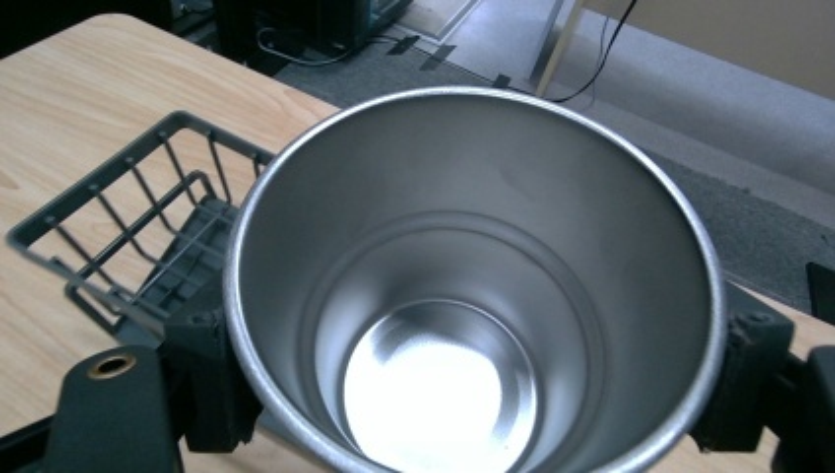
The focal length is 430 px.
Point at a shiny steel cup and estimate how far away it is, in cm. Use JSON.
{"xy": [473, 280], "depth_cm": 11.1}
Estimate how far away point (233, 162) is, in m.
0.332
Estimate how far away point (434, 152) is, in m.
0.087
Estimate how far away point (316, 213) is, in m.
0.082
